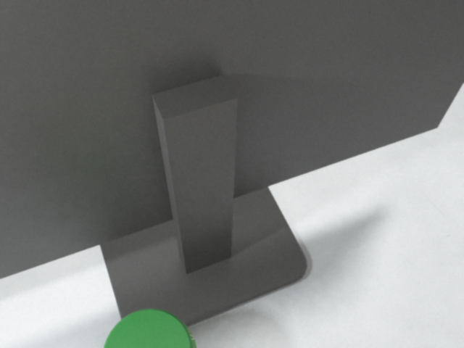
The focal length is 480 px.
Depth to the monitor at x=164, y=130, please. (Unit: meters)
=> 0.337 m or so.
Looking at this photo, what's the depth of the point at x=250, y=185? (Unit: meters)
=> That's 0.502 m.
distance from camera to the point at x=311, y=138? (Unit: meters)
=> 0.476 m, roughly.
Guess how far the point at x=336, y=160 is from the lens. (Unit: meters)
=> Maybe 0.535 m.
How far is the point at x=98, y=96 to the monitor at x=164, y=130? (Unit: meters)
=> Roughly 0.050 m in a straight line.
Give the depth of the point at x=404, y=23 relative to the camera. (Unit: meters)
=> Somewhere near 0.392 m.
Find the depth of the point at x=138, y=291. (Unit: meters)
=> Looks like 0.540 m.
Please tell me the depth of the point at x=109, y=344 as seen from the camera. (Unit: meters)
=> 0.404 m, roughly.
